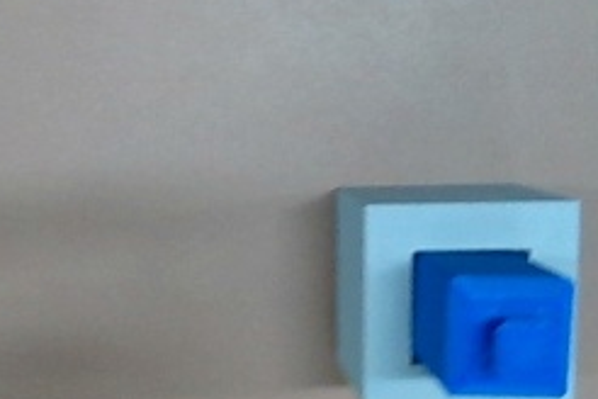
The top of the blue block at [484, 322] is 13.7 cm above the table.
